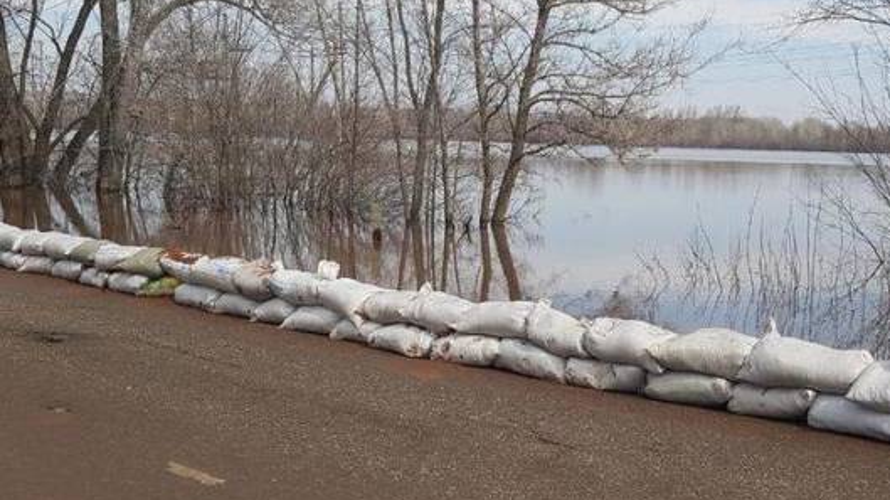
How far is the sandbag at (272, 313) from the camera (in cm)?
747.7
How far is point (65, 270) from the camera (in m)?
9.434
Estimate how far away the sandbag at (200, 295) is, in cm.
809.4
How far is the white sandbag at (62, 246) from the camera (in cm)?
961.3
